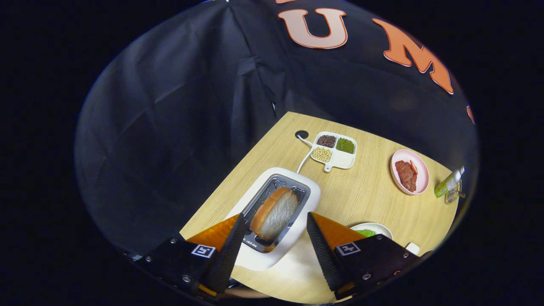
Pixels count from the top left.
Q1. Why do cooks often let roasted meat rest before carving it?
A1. Resting helps the meat hold on to more of its juices when it is cut.

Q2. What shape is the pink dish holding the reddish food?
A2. The pink dish is round.

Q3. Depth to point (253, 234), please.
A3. The range from the camera to point (253, 234) is 18.1cm.

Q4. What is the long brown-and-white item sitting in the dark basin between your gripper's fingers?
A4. A piece of bread

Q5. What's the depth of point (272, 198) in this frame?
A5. The z-distance from the camera to point (272, 198) is 17.1cm.

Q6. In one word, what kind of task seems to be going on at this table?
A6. Cooking

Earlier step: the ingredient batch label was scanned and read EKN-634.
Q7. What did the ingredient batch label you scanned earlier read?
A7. The ingredient batch label read EKN-634.

